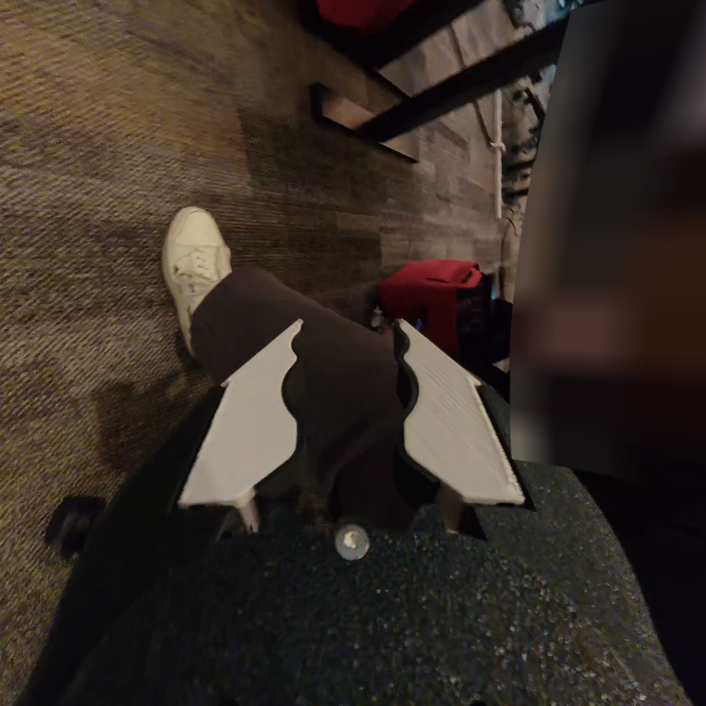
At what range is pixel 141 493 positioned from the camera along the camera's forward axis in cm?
6.3

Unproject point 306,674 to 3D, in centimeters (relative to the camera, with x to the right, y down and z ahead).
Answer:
(-0.6, 4.2, 3.8)

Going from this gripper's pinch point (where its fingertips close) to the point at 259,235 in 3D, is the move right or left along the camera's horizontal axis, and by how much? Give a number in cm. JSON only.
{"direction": "left", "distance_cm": 21.5}

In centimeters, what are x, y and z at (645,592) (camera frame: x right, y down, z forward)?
(14.1, 11.6, 14.3)

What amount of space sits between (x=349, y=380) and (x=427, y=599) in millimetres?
191

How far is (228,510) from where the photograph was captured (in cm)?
6.1

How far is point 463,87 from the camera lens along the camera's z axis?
0.760 metres

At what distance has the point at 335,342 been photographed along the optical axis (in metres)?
0.262

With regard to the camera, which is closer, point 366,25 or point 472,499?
point 472,499

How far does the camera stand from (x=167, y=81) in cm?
51.9

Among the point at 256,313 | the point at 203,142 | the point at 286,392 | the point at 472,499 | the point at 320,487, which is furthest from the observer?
the point at 203,142

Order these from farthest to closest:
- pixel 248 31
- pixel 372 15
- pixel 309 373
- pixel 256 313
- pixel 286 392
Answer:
pixel 372 15, pixel 248 31, pixel 256 313, pixel 309 373, pixel 286 392

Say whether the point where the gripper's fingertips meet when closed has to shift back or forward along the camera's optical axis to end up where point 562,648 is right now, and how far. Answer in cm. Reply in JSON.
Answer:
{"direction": "back", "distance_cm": 11.2}

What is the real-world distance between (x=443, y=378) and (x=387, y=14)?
114.1cm

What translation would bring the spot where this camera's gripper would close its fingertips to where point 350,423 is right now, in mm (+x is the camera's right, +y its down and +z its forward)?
(-2, 66, 65)

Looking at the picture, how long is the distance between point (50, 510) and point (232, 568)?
2.048 feet

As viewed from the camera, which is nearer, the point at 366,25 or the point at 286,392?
the point at 286,392

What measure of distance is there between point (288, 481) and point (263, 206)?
2.423 feet

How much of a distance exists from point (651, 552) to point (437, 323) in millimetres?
817

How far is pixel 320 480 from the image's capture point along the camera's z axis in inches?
8.52

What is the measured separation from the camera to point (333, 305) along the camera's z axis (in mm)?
883

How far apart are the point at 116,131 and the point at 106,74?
7.8 cm

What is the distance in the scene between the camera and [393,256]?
1.110 meters

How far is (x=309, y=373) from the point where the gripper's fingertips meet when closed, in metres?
0.103

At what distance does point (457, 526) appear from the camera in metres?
0.066

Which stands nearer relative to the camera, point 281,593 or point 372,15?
point 281,593

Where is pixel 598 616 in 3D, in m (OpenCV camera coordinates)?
(0.039, 0.041, 0.047)
